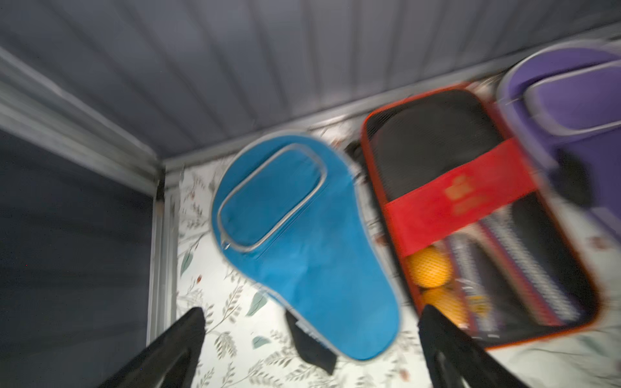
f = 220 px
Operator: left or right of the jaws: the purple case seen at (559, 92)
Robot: right
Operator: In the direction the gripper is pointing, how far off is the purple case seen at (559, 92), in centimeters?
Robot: 23.5
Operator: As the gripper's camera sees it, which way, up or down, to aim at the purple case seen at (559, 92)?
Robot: up
